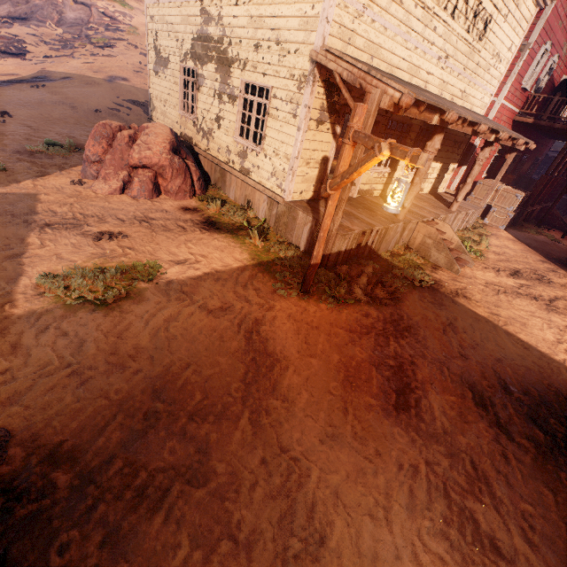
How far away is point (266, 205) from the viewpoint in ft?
27.2

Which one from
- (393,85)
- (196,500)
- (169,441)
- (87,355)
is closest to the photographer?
(196,500)

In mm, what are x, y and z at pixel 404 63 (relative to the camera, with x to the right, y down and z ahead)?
(3173, -5776, 7438)

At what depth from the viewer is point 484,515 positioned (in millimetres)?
3102

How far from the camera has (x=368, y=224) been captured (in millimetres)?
7219

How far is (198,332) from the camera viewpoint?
441 centimetres

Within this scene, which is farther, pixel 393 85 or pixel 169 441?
pixel 393 85

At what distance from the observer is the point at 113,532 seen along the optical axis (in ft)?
7.79

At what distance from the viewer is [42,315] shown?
4.05 m

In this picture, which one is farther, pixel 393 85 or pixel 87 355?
pixel 393 85

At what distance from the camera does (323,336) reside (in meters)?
4.93

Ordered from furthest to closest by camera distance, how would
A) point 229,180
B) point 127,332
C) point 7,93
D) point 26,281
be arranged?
point 7,93 → point 229,180 → point 26,281 → point 127,332

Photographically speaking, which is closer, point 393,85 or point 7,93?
point 393,85

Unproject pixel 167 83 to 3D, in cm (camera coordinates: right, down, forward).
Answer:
(-451, -779, 1105)

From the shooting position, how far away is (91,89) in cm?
1662

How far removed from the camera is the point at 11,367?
3.34 meters

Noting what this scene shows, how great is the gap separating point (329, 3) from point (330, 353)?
254 inches

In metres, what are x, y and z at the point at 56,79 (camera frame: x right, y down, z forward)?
(-13.51, -12.14, 16.86)

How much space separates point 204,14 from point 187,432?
10.9 metres

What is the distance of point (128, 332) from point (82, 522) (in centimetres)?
223

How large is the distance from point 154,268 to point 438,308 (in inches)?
245

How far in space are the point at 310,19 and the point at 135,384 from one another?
735cm

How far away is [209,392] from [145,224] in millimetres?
4964
